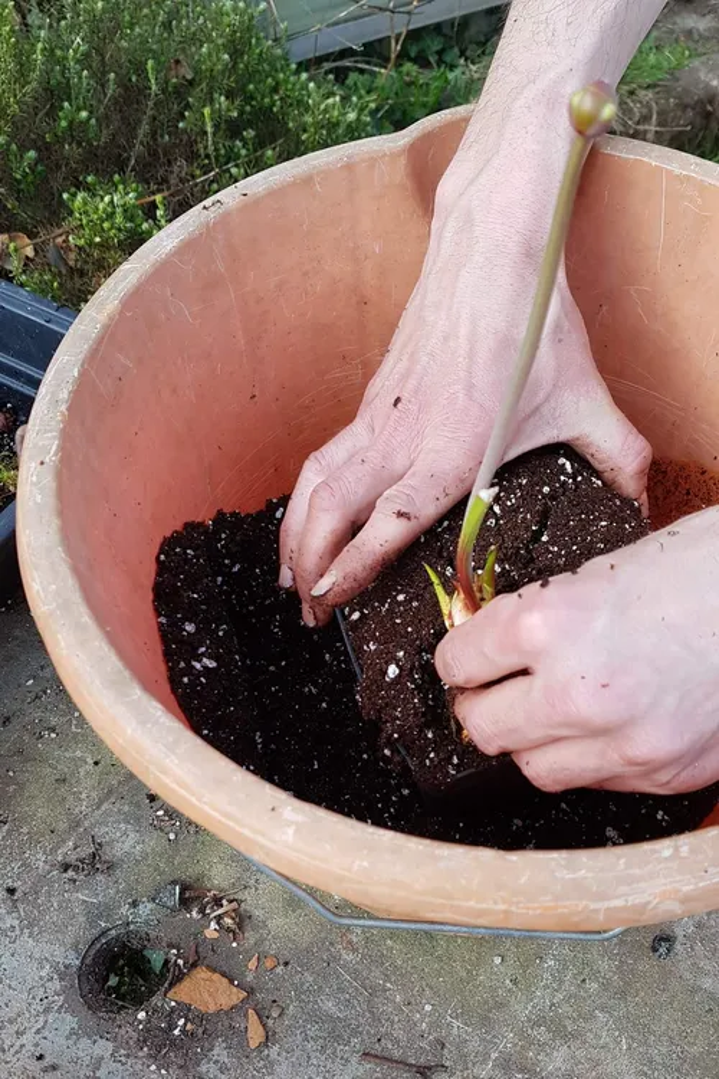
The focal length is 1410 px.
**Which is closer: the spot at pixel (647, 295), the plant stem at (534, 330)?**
The plant stem at (534, 330)

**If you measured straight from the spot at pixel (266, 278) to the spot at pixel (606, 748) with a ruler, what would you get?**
34.0 cm

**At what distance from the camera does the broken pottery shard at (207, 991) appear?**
83.7 cm

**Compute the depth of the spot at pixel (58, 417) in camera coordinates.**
64.5 cm

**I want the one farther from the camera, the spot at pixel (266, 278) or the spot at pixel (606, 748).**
The spot at pixel (266, 278)

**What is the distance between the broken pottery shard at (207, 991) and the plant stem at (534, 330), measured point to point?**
50.7 cm

